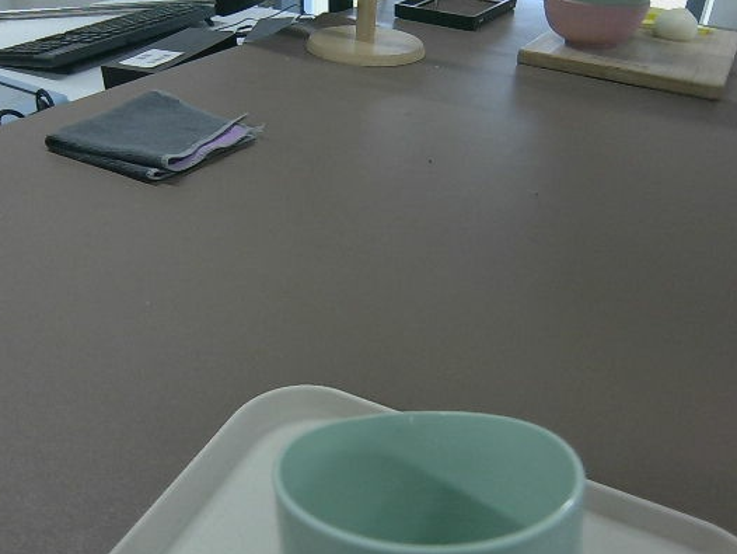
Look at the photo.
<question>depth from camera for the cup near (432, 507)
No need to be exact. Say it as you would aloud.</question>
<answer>Seventeen centimetres</answer>
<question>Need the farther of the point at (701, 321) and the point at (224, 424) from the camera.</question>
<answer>The point at (701, 321)</answer>
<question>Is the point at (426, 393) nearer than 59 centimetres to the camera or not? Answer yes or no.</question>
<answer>Yes</answer>
